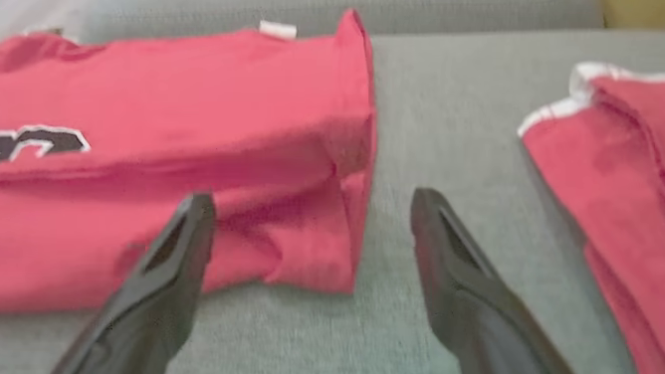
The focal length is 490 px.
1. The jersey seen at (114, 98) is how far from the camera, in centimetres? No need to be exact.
The jersey seen at (114, 98) appears at a camera distance of 27cm.
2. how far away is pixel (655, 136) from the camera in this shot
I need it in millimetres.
The z-distance from the camera to pixel (655, 136) is 169mm.
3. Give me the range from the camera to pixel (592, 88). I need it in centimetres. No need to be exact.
Along the camera's viewing axis, pixel (592, 88) is 21cm out.
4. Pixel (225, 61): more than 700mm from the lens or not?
no
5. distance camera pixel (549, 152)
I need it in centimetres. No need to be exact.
Seen from the camera, pixel (549, 152) lies at a depth of 21cm.
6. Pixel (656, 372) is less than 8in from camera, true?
yes
